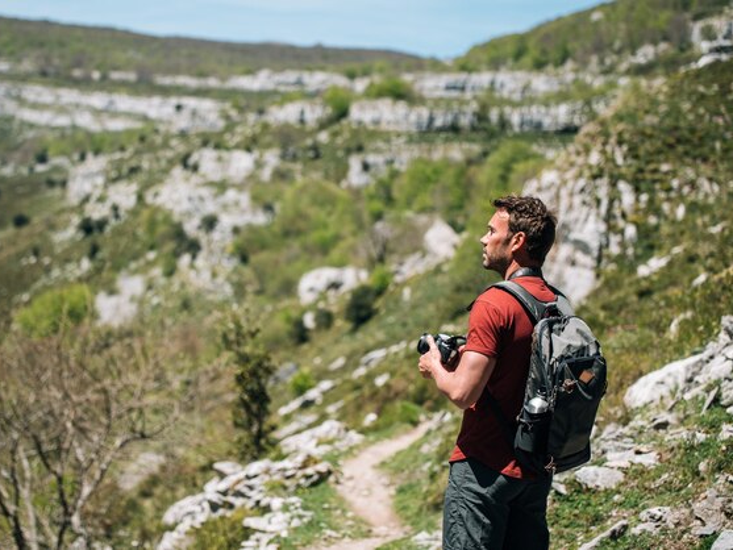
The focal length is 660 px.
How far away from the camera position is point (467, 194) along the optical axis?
231 ft

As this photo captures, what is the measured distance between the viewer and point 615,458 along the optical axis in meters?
7.18

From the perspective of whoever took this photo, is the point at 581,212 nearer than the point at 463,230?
Yes

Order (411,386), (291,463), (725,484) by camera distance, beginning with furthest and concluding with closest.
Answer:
1. (411,386)
2. (291,463)
3. (725,484)

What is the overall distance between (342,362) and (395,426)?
20066 millimetres

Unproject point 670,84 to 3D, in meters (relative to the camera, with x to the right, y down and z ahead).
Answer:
(12.41, -7.77, 27.36)

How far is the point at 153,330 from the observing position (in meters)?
21.4

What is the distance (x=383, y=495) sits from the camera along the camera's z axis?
1155 cm

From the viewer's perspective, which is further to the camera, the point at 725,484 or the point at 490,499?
the point at 725,484

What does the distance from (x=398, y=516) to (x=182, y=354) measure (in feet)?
34.6

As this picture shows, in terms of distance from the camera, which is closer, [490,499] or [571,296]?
[490,499]

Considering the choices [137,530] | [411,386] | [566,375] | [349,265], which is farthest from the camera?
[349,265]

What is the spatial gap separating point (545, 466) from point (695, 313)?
303 inches

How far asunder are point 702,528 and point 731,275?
6705mm

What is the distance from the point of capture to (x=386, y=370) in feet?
82.4

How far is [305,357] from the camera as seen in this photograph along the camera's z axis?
45.3m

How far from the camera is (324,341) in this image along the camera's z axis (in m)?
47.3

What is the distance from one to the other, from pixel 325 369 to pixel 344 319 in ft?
38.6

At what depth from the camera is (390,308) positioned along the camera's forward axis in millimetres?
42063

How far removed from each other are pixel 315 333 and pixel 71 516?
39.1 meters

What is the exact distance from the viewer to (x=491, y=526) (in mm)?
3704

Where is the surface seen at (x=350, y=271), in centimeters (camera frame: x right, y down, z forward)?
(-149, -31, 6226)

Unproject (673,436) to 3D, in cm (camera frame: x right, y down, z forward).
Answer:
(320, 168, 699)
